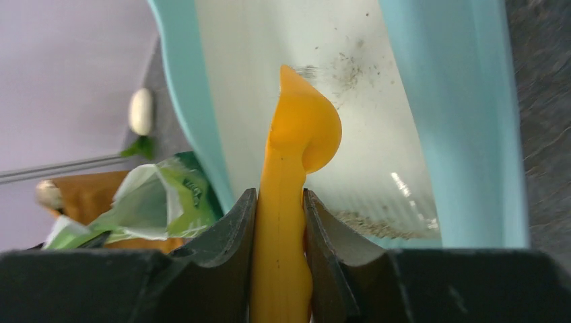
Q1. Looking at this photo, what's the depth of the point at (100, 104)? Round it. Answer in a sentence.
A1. The point at (100, 104) sits about 82cm away.

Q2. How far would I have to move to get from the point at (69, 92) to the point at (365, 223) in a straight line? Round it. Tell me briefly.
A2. 78cm or so.

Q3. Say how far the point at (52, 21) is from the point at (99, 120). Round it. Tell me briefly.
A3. 38cm or so.

